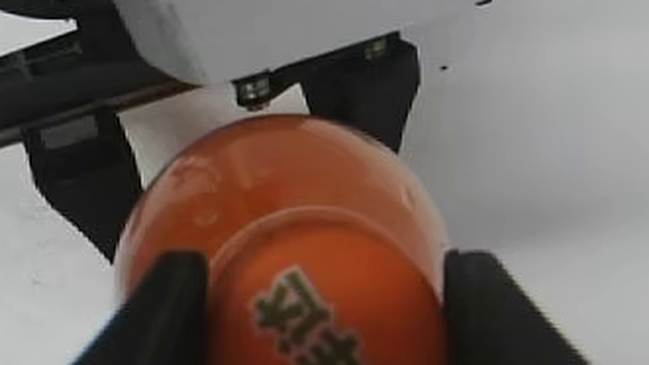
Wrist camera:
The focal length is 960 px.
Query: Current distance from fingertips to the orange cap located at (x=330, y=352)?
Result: Approximately 1.1cm.
